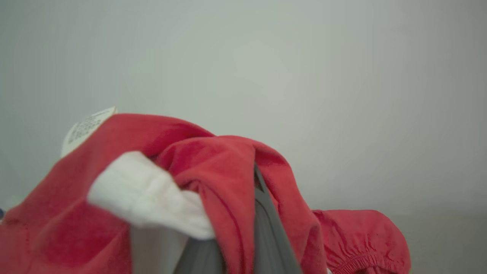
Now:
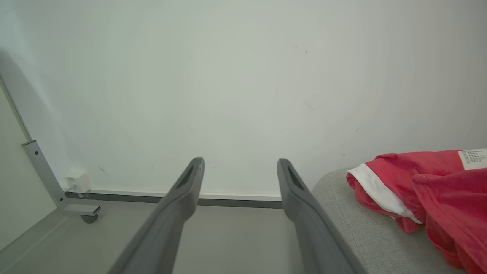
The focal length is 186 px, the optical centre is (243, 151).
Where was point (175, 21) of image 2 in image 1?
[141, 69]
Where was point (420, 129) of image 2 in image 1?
[361, 178]
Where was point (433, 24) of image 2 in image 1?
[364, 92]
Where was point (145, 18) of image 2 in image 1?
[111, 63]
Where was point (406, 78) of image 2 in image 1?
[345, 134]
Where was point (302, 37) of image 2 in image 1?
[256, 95]
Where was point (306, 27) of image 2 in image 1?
[259, 87]
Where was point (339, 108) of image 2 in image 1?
[289, 157]
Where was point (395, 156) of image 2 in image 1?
[322, 214]
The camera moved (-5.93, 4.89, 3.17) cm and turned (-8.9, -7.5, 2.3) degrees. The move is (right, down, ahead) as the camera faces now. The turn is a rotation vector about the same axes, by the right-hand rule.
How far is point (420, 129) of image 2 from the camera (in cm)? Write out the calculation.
Match in image 1: (361, 178)
Lens distortion: too large to triangulate
Estimated depth: about 57.4 cm
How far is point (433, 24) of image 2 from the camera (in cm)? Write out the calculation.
Match in image 1: (364, 92)
Lens distortion: too large to triangulate
Estimated depth: about 45.2 cm
